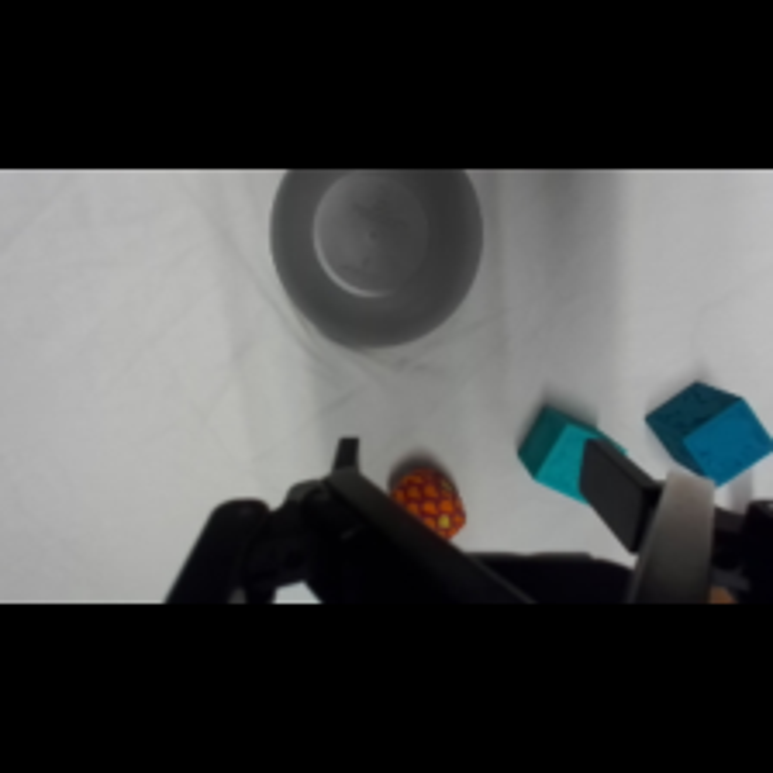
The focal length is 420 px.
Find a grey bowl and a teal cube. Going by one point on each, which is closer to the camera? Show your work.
Grey bowl: pixel (370, 257), depth ≈ 28.6 cm
Teal cube: pixel (553, 450), depth ≈ 33.2 cm
Compare the depths: 28.6 < 33.2
Answer: grey bowl
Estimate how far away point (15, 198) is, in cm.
33.7
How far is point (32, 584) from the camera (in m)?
0.423
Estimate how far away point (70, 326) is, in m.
0.360
